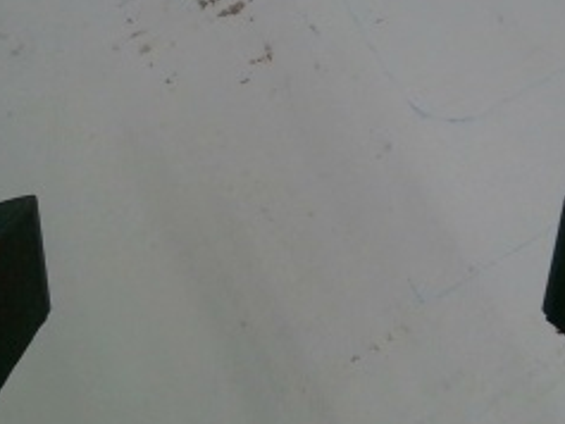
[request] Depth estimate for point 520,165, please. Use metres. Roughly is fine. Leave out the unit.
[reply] 0.30
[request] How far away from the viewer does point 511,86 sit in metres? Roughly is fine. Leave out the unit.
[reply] 0.30
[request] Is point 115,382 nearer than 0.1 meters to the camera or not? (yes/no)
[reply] no
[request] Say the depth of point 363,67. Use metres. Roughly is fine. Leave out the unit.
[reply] 0.29
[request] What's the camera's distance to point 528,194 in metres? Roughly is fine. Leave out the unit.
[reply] 0.29
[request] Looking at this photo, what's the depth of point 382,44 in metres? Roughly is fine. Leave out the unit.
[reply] 0.30
